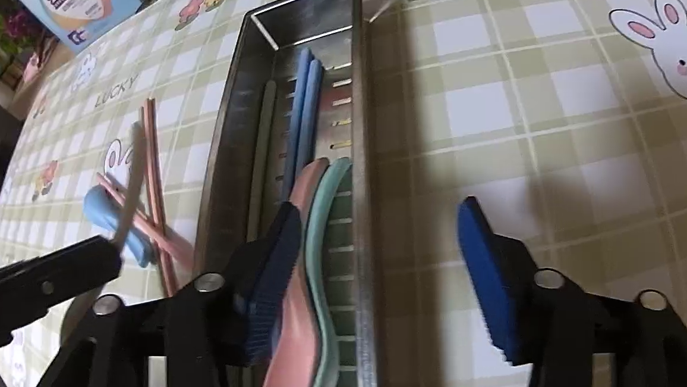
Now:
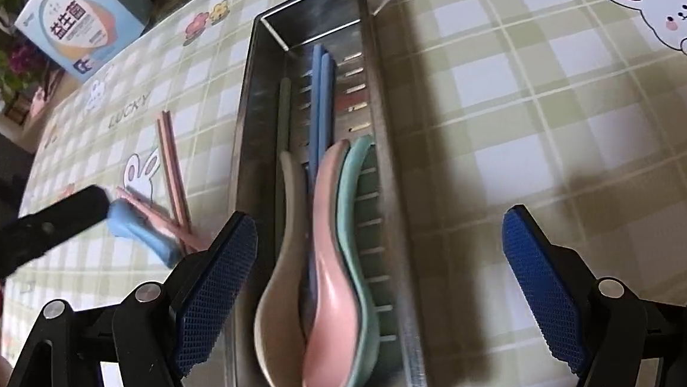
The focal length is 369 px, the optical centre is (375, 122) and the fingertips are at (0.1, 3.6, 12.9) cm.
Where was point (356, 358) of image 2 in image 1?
[314, 384]
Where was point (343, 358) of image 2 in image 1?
[301, 383]
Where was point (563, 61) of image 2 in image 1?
[564, 97]
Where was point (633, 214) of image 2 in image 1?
[614, 273]
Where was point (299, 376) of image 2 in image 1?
out of view
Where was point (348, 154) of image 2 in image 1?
[325, 173]
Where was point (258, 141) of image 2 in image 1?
[236, 145]
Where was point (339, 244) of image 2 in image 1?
[304, 266]
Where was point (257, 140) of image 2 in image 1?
[235, 144]
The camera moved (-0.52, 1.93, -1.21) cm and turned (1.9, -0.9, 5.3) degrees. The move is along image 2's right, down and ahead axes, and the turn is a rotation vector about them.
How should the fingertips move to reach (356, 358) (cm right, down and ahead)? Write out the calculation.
Same point in image 1: (314, 384)
Lens distortion: too large to triangulate
Depth ~ 13.1 cm
Right of the camera ~ -0.8 cm
Down from the camera ~ 9.8 cm
From the fingertips = (right, down, depth) - fingertips = (-0.8, 9.8, 13.1) - (0.1, 3.6, 12.9) = (-0.9, 6.2, 0.2) cm
Between the fingers? no
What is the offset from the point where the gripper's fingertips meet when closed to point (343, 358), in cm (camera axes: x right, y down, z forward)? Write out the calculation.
Same point in image 1: (301, 383)
Lens distortion: too large to triangulate
Depth ~ 13.6 cm
Right of the camera ~ -1.4 cm
Down from the camera ~ 10.2 cm
From the fingertips = (right, down, depth) - fingertips = (-1.4, 10.2, 13.6) - (0.1, 3.6, 12.9) = (-1.5, 6.6, 0.7) cm
Between the fingers? no
